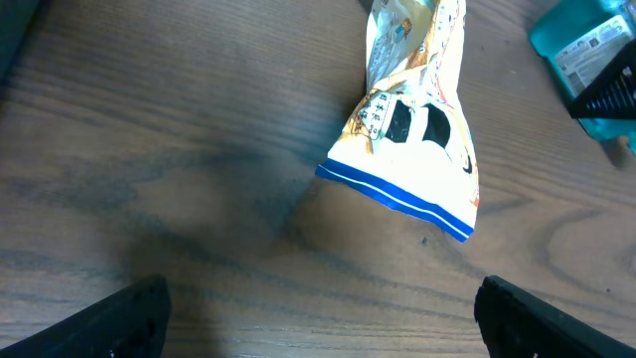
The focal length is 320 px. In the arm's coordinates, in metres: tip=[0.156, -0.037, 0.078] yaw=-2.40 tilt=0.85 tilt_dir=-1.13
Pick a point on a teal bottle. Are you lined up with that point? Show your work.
Teal bottle: at (586, 29)
Where the gripper would land if it went straight down: (266, 294)
Error right in the picture ≈ 0.270 m
Error up in the picture ≈ 0.229 m
Picture right, in the arm's axes = (cos(yaw), sin(yaw)) = (cos(-2.40), sin(-2.40)) = (-0.737, -0.675)
Picture up, in the arm's axes = (-sin(yaw), cos(yaw)) = (0.675, -0.737)
Move = error right * picture right + error up * picture up = 0.270 * (-0.737, -0.675) + 0.229 * (0.675, -0.737) = (-0.044, -0.351) m
New position = tip + move = (0.156, -0.037) + (-0.044, -0.351) = (0.112, -0.388) m
Length of the move = sqrt((-0.044)^2 + (-0.351)^2) = 0.354 m
Lined up (within 0.02 m)? 0.354 >= 0.02, so no
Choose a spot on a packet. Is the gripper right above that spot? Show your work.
Packet: at (411, 29)
Where the gripper would land if it went straight down: (266, 294)
Error right in the picture ≈ 0.064 m
Error up in the picture ≈ 0.145 m
Picture right, in the arm's axes = (cos(yaw), sin(yaw)) = (cos(-2.40), sin(-2.40)) = (-0.737, -0.675)
Picture up, in the arm's axes = (-sin(yaw), cos(yaw)) = (0.675, -0.737)
Move = error right * picture right + error up * picture up = 0.064 * (-0.737, -0.675) + 0.145 * (0.675, -0.737) = (0.051, -0.150) m
New position = tip + move = (0.156, -0.037) + (0.051, -0.150) = (0.207, -0.187) m
Length of the move = sqrt(0.051^2 + (-0.150)^2) = 0.158 m
Lined up (within 0.02 m)? 0.158 >= 0.02, so no
